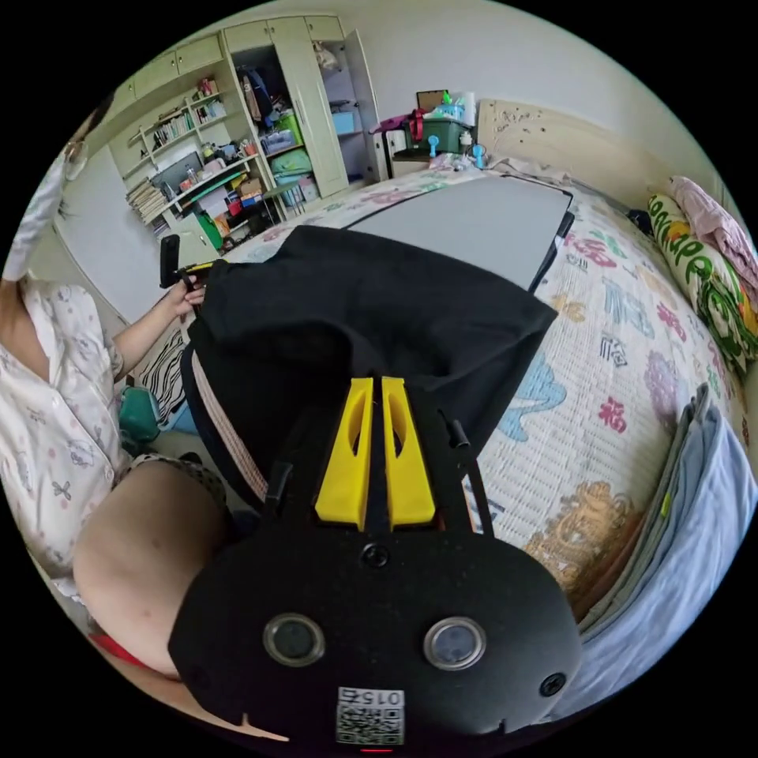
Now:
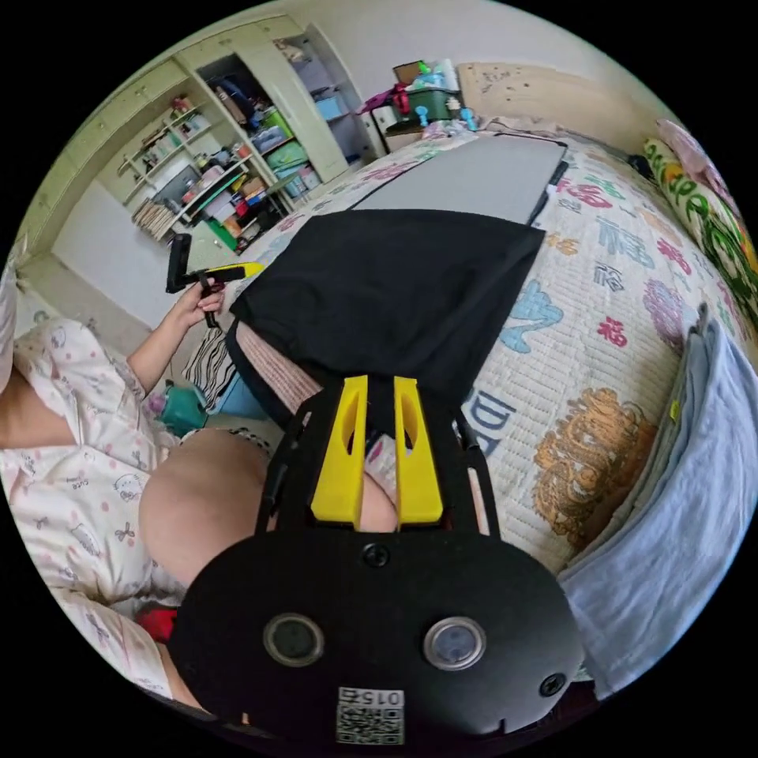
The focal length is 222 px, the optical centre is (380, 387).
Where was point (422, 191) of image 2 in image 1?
[421, 224]
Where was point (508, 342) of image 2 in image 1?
[505, 427]
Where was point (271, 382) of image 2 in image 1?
[218, 426]
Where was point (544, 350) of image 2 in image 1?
[542, 438]
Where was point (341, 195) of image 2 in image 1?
[335, 213]
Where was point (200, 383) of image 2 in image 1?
[156, 392]
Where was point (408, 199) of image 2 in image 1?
[406, 230]
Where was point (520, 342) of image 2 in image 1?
[518, 427]
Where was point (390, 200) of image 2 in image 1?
[385, 229]
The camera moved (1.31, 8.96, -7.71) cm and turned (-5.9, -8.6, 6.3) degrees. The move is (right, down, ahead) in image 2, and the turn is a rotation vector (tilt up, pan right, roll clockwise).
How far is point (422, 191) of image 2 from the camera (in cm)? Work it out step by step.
Match in image 1: (421, 224)
Lens distortion: too large to triangulate
Estimated depth: about 65.9 cm
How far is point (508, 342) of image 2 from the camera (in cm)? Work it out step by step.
Match in image 1: (505, 427)
Lens distortion: too large to triangulate
Estimated depth: about 36.7 cm
